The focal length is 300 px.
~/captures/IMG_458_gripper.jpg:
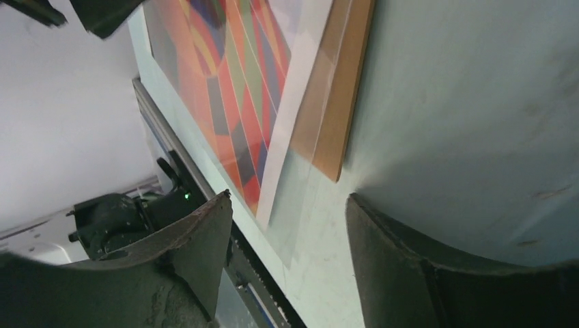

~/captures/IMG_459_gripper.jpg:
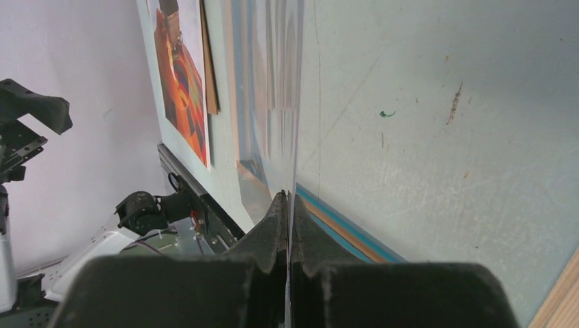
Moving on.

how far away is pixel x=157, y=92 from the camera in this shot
0.748 meters
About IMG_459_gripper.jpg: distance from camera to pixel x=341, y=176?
0.251 meters
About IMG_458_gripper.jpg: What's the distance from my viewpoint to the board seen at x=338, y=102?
0.129 meters
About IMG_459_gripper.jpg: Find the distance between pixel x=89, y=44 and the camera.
0.728 meters
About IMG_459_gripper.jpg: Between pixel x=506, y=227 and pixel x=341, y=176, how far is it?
0.123 meters
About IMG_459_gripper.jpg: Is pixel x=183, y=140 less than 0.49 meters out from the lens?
no
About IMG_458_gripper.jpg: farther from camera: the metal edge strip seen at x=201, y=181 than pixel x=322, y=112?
yes
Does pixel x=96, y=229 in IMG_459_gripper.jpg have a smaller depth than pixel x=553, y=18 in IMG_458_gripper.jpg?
no
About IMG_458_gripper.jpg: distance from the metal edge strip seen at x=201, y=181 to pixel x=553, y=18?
0.373 meters
